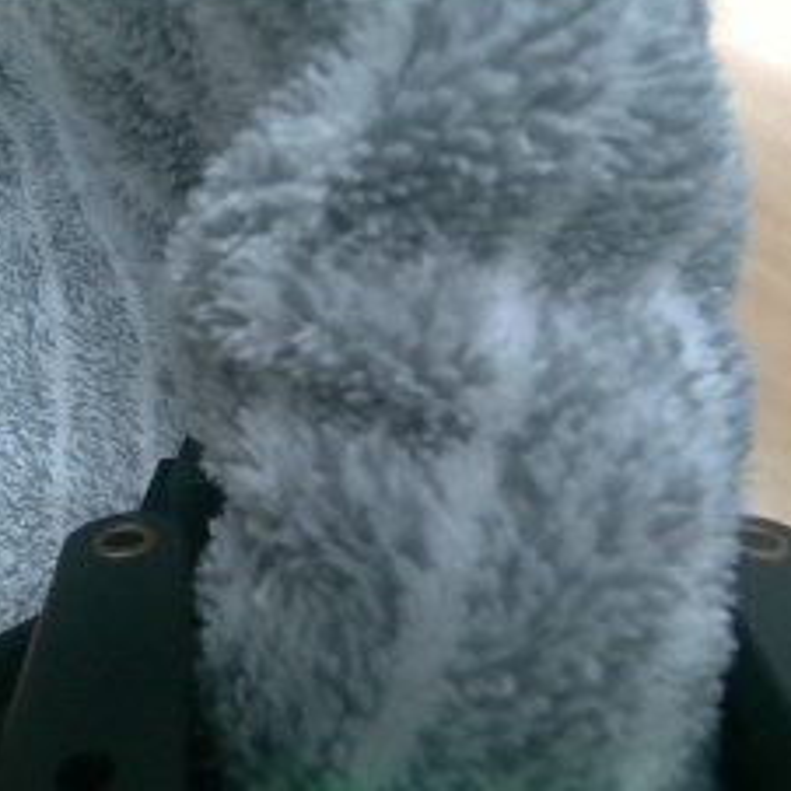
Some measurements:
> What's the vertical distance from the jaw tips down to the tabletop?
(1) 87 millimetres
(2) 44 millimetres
1
